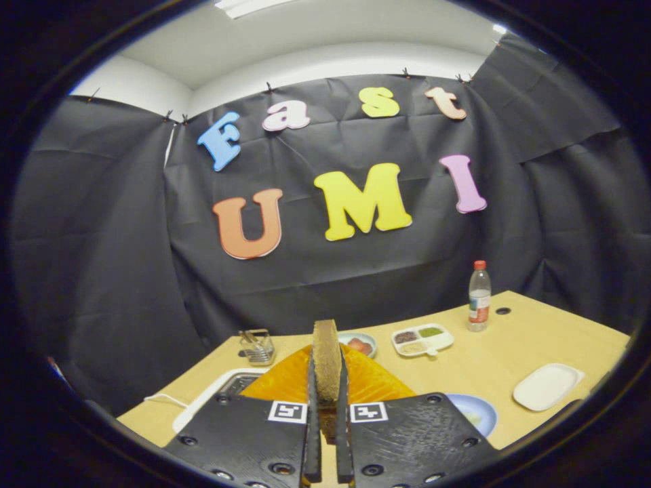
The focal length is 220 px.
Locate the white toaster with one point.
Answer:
[221,385]

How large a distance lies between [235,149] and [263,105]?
0.333m

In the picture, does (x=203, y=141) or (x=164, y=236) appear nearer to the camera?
(x=164, y=236)

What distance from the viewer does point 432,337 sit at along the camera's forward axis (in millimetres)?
506

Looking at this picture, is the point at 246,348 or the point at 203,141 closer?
the point at 246,348

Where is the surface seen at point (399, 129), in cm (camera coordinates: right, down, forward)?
(33.7, -62.3, 84.7)

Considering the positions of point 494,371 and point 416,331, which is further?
point 416,331

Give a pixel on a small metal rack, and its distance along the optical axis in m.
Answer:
(257, 348), 0.528 m

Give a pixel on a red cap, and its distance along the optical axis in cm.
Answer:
(480, 266), 47.0 cm

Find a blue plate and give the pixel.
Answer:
(477, 409)

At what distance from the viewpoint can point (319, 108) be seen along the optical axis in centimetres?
86.8

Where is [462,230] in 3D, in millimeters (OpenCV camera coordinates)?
(590, -72, 807)

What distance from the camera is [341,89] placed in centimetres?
85.8

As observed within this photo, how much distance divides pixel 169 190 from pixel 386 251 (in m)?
1.052

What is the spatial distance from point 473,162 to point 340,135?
0.648 metres

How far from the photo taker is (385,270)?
2.731 ft

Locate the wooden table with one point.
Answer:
[505, 352]

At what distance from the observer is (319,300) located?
84.2 centimetres

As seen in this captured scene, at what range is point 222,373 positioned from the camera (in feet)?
1.501

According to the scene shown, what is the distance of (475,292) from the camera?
18.60 inches

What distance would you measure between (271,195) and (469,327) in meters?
0.919

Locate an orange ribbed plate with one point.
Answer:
(373, 383)

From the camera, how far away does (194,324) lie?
806 mm
